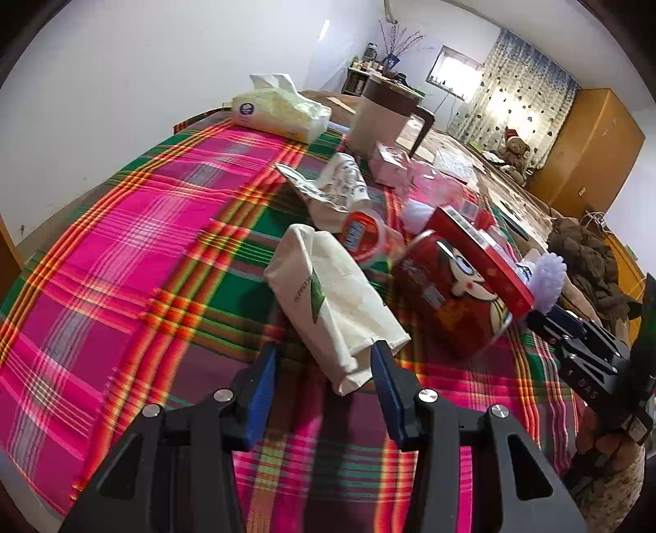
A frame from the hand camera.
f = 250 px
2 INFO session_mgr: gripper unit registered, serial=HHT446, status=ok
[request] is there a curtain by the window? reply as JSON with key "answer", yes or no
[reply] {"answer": "yes"}
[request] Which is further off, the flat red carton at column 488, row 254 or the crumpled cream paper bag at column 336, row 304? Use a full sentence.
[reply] Between the flat red carton at column 488, row 254 and the crumpled cream paper bag at column 336, row 304, the more distant from the lens is the flat red carton.
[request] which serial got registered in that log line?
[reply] Serial HHT446
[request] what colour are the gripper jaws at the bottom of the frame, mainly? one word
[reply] Black
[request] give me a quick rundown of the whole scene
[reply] A table with a checked cloth holds a clutter of household items, including wrappers, a pack of tissues, a jug and a red tin. Black gripper jaws reach in from the bottom, and a hand holds another black device at the right. Behind the table are a patterned curtain, a wooden cabinet and a stuffed toy.
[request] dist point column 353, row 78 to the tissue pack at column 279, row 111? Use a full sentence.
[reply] The actual distance between point column 353, row 78 and the tissue pack at column 279, row 111 is close to 236.4cm.
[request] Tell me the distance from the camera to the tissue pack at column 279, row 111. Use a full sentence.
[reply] The z-distance from the camera to the tissue pack at column 279, row 111 is 28.7cm.
